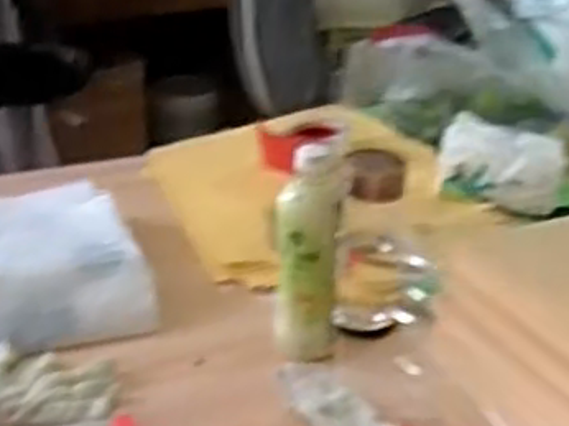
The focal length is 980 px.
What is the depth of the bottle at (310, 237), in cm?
95.6
